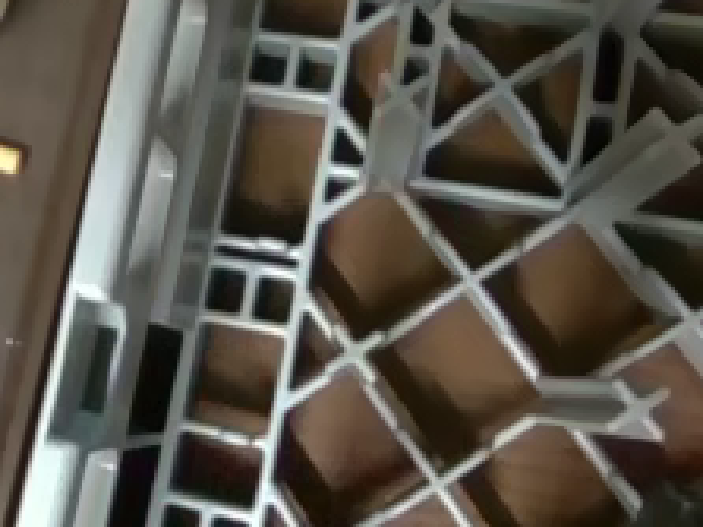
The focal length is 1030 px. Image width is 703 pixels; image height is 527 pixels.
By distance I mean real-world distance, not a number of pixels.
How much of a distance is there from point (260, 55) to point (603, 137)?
101mm

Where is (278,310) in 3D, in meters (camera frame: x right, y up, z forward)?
(-0.022, -0.014, 0.306)

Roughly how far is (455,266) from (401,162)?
0.175ft

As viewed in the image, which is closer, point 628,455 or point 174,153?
point 174,153

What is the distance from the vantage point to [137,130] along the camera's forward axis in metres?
0.222

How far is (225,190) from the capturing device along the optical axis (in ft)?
1.010

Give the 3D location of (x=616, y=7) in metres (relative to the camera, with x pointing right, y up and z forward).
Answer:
(0.070, 0.070, 0.301)

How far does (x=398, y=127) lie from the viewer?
240 mm

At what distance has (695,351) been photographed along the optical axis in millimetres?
306

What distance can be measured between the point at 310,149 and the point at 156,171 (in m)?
0.077

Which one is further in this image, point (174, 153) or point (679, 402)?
point (679, 402)

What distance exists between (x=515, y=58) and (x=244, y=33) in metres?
0.080

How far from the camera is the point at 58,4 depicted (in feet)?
1.043

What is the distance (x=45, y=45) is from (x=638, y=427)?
20.5 centimetres

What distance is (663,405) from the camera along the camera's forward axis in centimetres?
31.0

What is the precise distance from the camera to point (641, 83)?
31.6 centimetres

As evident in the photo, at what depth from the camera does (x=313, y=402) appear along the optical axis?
30.8 centimetres

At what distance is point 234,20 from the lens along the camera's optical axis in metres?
0.293

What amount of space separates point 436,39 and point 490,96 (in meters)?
0.023

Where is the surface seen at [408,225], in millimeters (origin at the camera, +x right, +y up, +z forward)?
(15, 11, 314)
